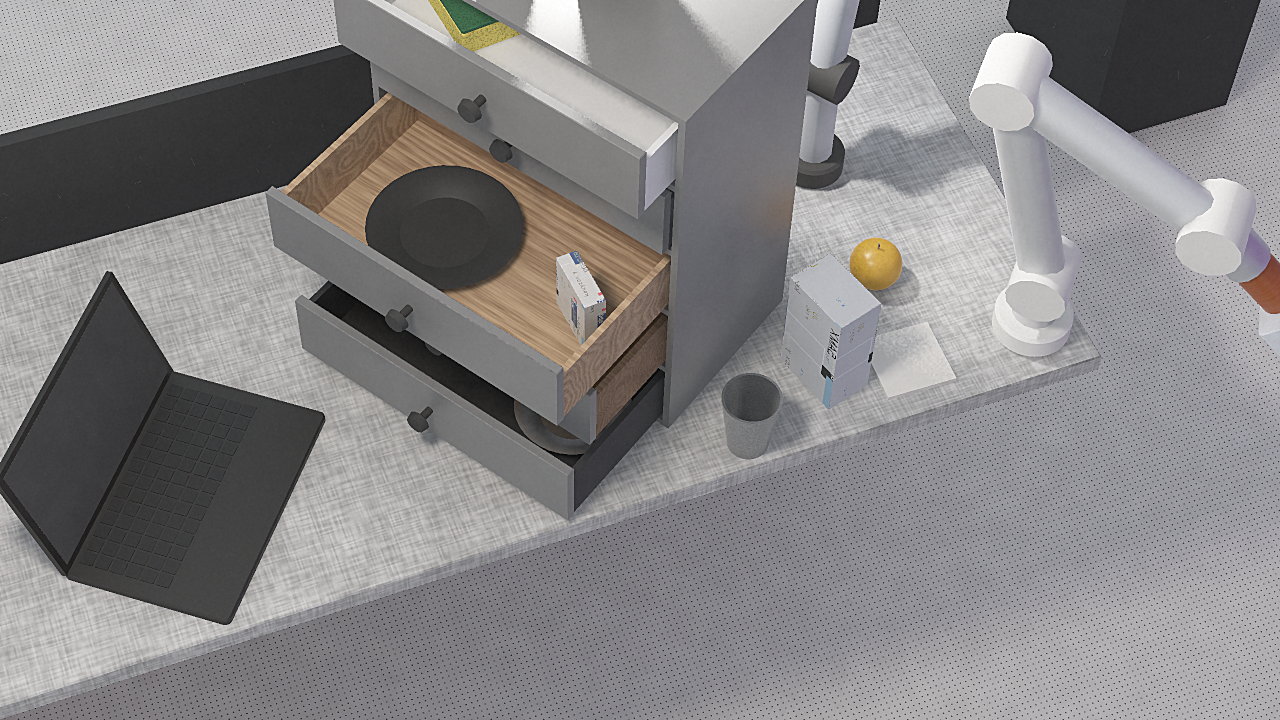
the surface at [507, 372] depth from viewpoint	2.62 metres
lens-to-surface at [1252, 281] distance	2.74 metres
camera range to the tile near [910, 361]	2.98 metres
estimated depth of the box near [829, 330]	2.83 metres
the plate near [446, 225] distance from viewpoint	2.79 metres
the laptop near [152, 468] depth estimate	2.85 metres
